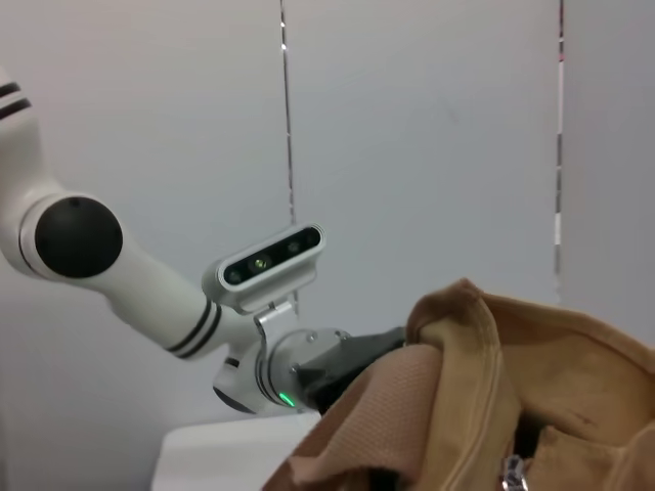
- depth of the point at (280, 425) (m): 0.883
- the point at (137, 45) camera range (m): 0.811
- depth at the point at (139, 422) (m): 0.841
